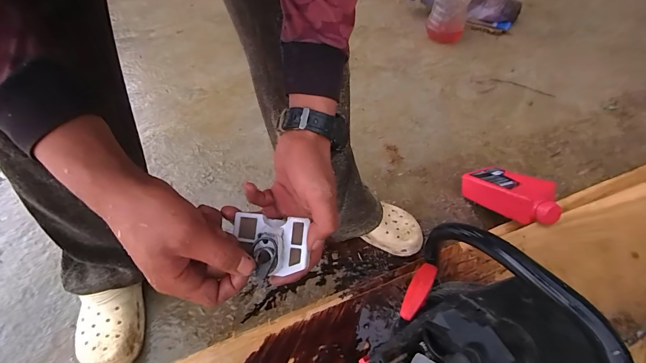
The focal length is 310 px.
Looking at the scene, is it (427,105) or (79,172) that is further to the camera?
(427,105)

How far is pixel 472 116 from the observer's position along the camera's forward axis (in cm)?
104.7

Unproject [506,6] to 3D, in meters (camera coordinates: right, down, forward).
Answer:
(0.867, -0.830, 1.458)

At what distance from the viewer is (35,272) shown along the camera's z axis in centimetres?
71.3

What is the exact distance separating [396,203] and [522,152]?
463mm

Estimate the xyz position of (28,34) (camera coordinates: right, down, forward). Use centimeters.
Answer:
(-23.3, -11.6, 24.0)

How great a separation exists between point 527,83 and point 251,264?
4.563 ft

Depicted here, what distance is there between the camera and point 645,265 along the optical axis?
22.69 inches

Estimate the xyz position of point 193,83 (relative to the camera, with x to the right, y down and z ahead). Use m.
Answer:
(-0.523, -0.395, 1.235)

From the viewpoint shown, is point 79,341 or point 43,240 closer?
point 79,341

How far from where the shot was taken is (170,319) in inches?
24.63

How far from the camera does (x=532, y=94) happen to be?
45.19 inches

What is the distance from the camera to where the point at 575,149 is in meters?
0.99

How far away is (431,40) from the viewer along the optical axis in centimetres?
141.4

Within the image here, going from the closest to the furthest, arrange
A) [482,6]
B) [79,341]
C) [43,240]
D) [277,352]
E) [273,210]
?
[273,210] < [277,352] < [79,341] < [43,240] < [482,6]

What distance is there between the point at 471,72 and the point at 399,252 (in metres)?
0.91

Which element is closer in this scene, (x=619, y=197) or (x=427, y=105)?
(x=619, y=197)

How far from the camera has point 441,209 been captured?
779mm

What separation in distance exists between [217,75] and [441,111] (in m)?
0.90

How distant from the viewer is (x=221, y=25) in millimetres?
1559

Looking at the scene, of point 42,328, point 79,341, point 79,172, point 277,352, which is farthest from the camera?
point 42,328

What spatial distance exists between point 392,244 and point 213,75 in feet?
3.38

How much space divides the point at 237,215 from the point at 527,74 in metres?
1.38
